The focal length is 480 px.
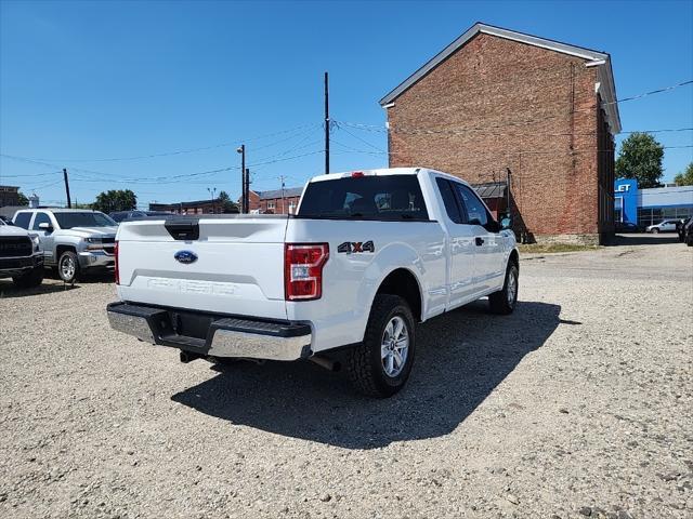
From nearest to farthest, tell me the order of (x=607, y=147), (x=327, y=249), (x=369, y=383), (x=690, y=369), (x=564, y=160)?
1. (x=327, y=249)
2. (x=369, y=383)
3. (x=690, y=369)
4. (x=564, y=160)
5. (x=607, y=147)

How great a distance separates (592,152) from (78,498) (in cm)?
2702

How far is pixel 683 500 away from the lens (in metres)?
2.51

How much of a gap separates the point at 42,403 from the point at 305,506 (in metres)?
2.71

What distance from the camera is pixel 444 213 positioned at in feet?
16.6

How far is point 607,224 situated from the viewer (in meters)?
32.5

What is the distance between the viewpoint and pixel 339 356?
11.4 feet

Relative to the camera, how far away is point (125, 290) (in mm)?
4004

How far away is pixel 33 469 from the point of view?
9.53ft

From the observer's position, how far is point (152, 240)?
3768 mm

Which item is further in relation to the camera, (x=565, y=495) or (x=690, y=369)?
(x=690, y=369)

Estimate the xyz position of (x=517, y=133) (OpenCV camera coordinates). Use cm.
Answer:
(957, -708, 2678)

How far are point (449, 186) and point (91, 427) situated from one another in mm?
4221

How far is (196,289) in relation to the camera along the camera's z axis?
347cm

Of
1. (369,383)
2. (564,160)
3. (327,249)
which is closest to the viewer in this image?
(327,249)

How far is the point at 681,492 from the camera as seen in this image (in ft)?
8.46

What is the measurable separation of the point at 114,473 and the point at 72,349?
3273mm

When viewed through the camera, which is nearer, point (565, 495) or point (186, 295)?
point (565, 495)

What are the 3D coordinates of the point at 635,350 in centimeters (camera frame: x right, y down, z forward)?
(320, 101, 529)

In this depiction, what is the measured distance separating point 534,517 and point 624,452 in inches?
40.8

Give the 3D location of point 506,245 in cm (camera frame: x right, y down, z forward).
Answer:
(233, -20, 696)

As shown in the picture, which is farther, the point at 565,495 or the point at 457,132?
the point at 457,132

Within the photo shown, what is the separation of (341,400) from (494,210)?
24.9 metres
